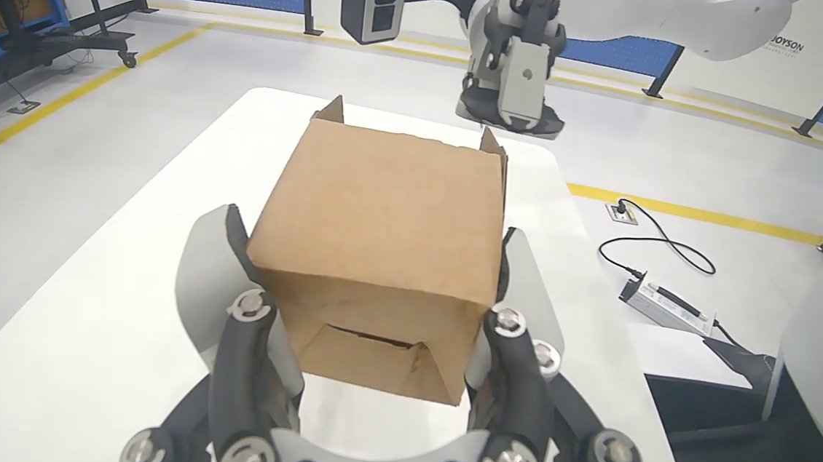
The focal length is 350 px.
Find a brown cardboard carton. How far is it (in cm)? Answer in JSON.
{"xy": [388, 214], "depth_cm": 11.5}
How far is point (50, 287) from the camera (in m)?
0.313
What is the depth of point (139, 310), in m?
0.313
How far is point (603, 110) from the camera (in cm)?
242.0
